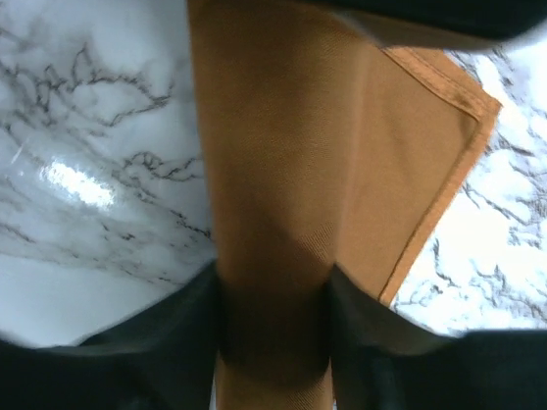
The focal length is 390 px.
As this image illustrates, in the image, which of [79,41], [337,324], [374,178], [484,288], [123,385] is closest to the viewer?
[123,385]

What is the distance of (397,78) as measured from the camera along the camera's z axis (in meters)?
0.150

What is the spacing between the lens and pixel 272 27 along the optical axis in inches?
4.03

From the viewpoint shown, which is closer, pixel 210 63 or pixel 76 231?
pixel 210 63

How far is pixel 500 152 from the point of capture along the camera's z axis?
0.554 ft

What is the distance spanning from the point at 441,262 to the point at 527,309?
6.6 centimetres

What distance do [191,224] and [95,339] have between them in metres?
0.075

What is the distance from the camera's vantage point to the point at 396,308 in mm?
177

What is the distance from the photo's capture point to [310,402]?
13.1 cm

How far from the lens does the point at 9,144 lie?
12.9 cm

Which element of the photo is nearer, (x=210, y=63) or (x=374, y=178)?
(x=210, y=63)

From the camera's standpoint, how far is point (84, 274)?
0.144 meters

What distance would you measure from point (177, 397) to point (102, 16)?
0.116 m

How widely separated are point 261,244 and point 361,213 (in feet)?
0.198

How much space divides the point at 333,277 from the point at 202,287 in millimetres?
41

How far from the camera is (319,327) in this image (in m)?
0.126

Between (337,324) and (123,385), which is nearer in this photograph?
(123,385)

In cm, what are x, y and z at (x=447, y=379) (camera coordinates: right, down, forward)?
(1.9, 1.9, 3.9)

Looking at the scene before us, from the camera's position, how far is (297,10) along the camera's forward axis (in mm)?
101

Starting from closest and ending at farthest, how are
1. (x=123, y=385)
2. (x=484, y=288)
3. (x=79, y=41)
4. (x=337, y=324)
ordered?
(x=123, y=385) → (x=337, y=324) → (x=79, y=41) → (x=484, y=288)

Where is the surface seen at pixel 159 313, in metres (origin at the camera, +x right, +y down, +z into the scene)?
(-0.027, 0.026, 0.093)

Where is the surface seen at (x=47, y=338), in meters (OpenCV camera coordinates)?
(-0.086, 0.051, 0.147)

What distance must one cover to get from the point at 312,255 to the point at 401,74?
0.272 ft
